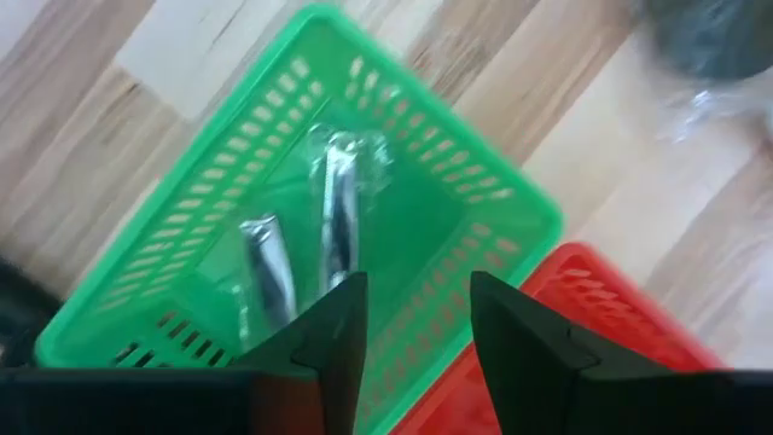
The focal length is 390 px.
How far does the green tray at (x=182, y=272) sit from the gripper fingertips, in cm? Spell it out.
twelve centimetres
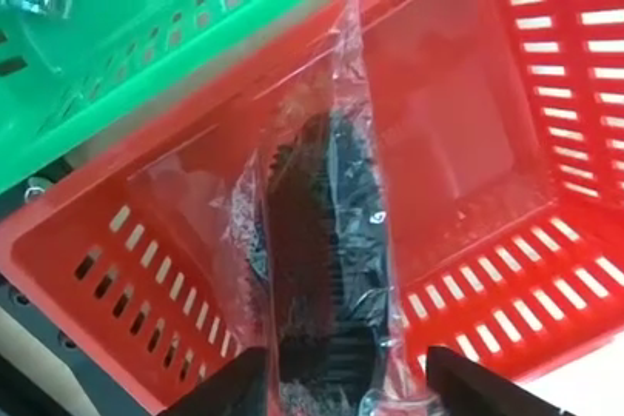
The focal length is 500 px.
How far does the red tray at (x=584, y=201) sit from the gripper fingertips, in cm? Spell it out.
eleven centimetres
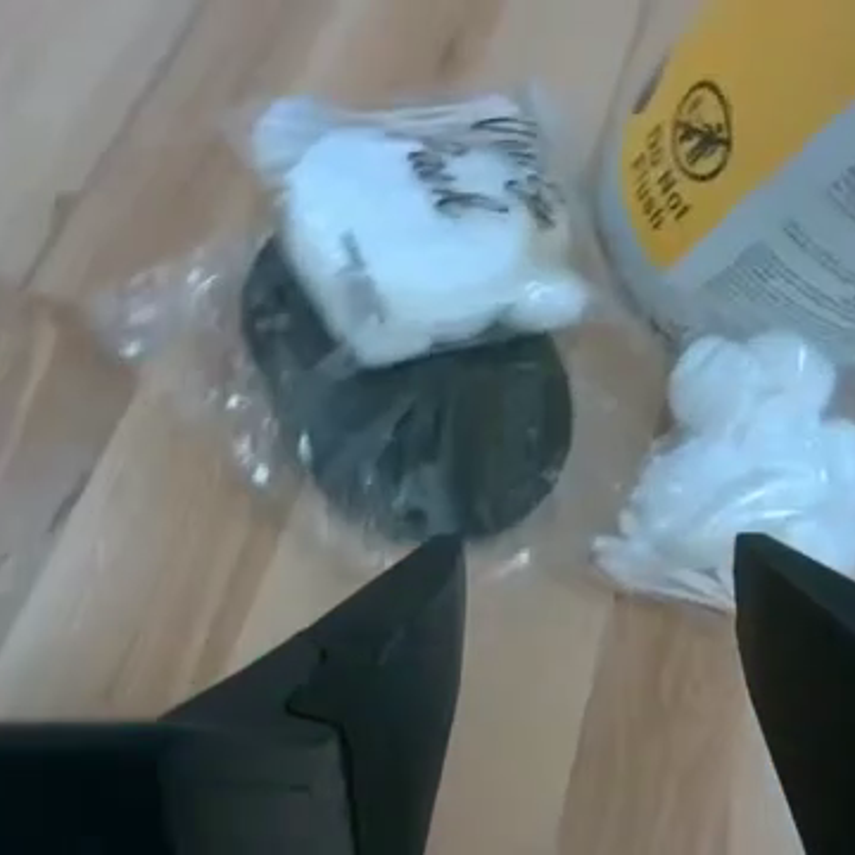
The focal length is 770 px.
How far does the white cotton bag at (x=751, y=464) sit from the gripper fingertips, in cm? Spell it out.
nine centimetres
